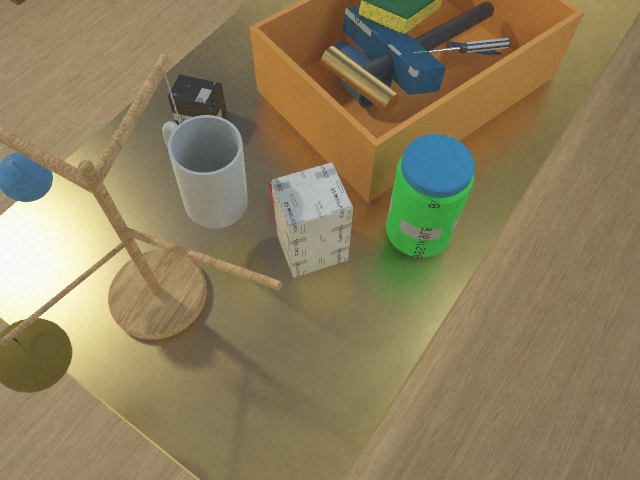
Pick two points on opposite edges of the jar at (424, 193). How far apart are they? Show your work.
Real size ≈ 8.3 cm
Endpoints: (394, 181), (462, 209)
Apparent size = √((462 − 394)² + (209 − 181)²) = 74 px
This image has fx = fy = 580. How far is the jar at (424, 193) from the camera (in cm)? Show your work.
Depth = focal length × real size ÷ apparent size = 580 × 8.3 ÷ 74 = 65.1 cm
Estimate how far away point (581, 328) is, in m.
1.548
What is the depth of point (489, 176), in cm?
80.6
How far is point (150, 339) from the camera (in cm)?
68.2
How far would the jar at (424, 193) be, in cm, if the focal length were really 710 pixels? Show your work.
Depth = focal length × real size ÷ apparent size = 710 × 8.3 ÷ 74 = 79.6 cm
